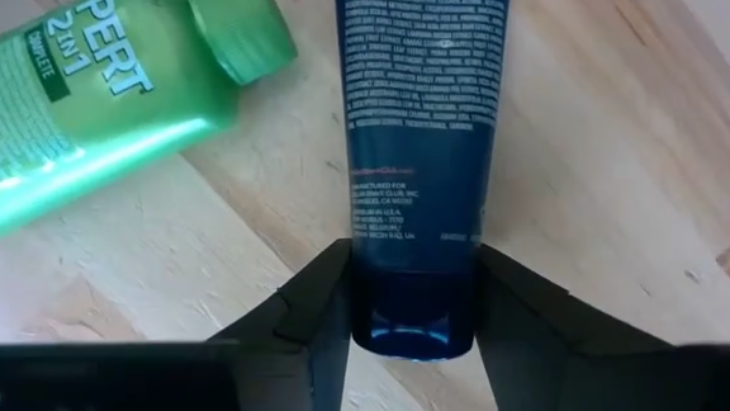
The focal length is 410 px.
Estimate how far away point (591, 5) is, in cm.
10.8
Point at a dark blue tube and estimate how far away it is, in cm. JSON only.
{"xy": [423, 3], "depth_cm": 8.7}
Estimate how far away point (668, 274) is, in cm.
11.7
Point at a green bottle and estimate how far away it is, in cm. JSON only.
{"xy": [103, 86], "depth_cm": 8.1}
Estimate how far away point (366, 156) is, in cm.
8.8
